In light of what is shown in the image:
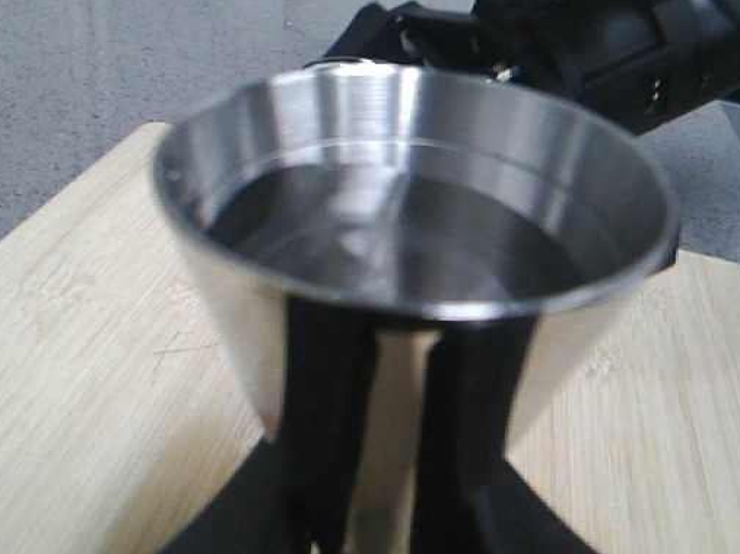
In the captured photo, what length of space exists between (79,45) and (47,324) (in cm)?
25.7

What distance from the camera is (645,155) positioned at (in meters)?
0.068

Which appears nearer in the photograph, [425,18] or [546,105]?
[546,105]

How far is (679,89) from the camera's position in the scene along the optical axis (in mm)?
237

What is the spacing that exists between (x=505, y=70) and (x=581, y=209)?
18.7 cm

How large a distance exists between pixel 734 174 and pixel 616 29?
0.223m

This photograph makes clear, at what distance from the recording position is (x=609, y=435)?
0.202 meters

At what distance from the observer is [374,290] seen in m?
0.082

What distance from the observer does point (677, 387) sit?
8.79 inches

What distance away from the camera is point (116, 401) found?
0.183 m

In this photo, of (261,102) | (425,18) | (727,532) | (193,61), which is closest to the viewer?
(261,102)

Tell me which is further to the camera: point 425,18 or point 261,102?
point 425,18

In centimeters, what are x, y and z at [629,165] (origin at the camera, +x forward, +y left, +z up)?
(6.9, -2.5, 1.1)

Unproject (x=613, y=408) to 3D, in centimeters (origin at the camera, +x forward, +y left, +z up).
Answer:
(21.1, -7.1, -3.8)

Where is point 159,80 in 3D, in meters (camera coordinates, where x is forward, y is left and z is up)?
(0.382, 0.112, 0.105)

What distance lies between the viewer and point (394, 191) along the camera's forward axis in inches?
3.27

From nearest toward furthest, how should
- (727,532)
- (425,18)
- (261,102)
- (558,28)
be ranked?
1. (261,102)
2. (727,532)
3. (558,28)
4. (425,18)

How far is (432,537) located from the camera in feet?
0.258

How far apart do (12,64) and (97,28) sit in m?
0.073

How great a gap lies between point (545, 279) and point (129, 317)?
0.159 meters

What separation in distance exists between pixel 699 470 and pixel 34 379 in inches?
6.91

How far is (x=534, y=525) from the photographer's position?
0.080m
